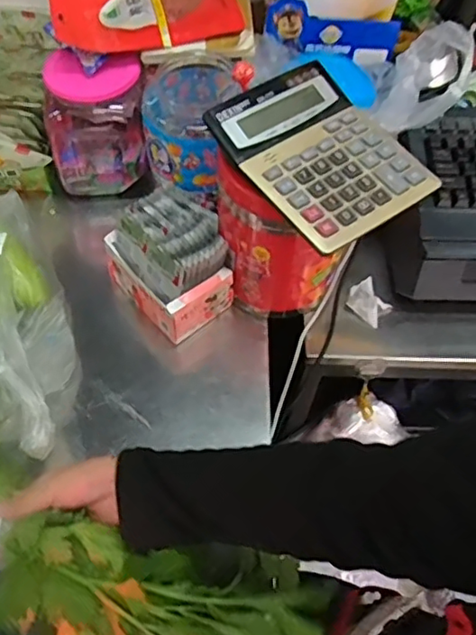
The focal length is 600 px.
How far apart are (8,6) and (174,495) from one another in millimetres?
733

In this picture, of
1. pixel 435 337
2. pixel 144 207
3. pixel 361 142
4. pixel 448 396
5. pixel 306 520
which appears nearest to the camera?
pixel 306 520

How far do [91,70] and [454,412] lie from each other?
0.674 m

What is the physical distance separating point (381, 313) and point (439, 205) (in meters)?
0.143

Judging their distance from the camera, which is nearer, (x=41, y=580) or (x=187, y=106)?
(x=41, y=580)

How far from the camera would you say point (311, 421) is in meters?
0.902

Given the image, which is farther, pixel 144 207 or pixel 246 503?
pixel 144 207

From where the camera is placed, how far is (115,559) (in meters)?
0.477

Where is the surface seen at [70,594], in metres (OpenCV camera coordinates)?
(-0.131, 0.218, 0.458)

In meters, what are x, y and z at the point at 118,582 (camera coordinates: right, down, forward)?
(-0.096, 0.212, 0.471)

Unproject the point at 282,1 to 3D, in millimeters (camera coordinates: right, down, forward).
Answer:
(52, -376, 733)

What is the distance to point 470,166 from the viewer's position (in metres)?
0.702

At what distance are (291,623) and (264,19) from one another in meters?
0.682

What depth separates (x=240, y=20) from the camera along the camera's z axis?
745mm

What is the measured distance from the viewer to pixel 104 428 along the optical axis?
65.0cm

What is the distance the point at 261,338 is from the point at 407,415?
1.024 ft

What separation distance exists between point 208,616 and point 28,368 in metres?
0.302

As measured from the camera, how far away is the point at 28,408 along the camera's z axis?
1.912 ft

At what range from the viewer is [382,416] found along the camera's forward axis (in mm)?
777

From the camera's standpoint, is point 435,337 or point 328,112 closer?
point 328,112

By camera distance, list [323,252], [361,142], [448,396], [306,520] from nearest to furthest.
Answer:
1. [306,520]
2. [323,252]
3. [361,142]
4. [448,396]

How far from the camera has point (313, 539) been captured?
0.435 metres

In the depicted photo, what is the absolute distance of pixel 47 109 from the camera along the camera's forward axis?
0.761 m
